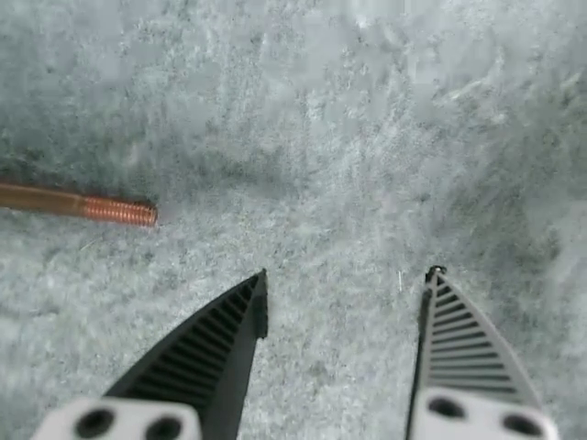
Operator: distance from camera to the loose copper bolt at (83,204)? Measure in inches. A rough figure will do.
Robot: 7
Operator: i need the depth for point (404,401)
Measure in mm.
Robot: 191
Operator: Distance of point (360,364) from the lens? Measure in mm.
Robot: 188
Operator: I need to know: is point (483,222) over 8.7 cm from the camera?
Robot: yes
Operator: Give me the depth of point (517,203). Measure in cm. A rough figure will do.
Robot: 19
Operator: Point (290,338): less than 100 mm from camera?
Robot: no
